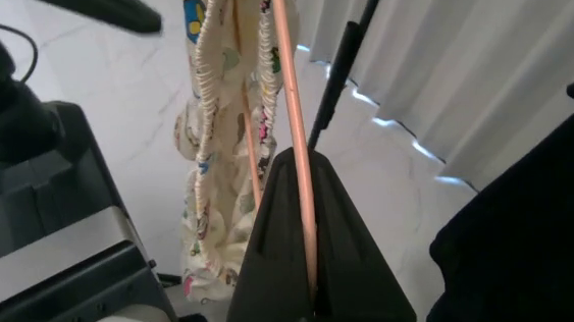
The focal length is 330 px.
Q: How much farther from the camera is pixel (145, 214) than pixel (468, 229)?
A: 0.44 metres
Q: I want to know how far pixel (496, 108) is from the camera.
A: 1.27 metres
Q: How far is pixel (304, 55) from where the picture was taken?
A: 1.93 metres
Q: depth of pixel (345, 133)
A: 1.58 metres
Q: Which would the camera see as farther away: pixel (497, 46) or pixel (65, 64)?
A: pixel (65, 64)
